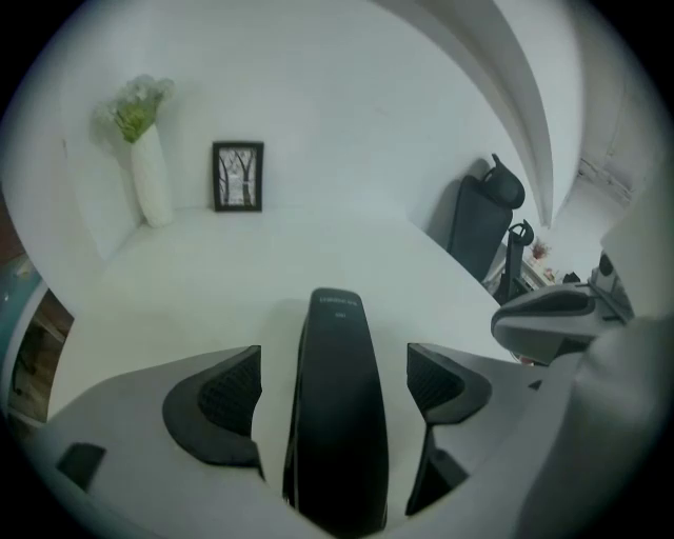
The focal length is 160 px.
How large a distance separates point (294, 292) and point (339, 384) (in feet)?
0.445

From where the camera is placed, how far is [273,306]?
0.179 meters

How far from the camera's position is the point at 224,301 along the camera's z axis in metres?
0.166

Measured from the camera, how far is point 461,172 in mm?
471

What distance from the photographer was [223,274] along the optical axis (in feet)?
0.633

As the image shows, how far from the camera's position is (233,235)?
258 millimetres

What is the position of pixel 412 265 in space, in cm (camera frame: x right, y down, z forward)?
(15.7, -0.5, 31.2)

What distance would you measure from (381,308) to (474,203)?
2.147 ft

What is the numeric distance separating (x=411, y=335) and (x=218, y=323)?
0.233 meters

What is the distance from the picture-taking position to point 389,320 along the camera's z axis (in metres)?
0.201

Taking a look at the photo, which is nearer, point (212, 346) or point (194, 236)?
point (212, 346)

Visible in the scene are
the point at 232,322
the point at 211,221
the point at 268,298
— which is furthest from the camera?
the point at 211,221

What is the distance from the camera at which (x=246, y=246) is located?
244 millimetres

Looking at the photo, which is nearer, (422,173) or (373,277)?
(373,277)

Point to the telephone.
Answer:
[340, 412]

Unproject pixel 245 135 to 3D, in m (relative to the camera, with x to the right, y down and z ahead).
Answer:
(-0.187, -0.274, 0.242)

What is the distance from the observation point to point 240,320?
15.5 centimetres

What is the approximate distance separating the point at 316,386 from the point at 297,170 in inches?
15.79
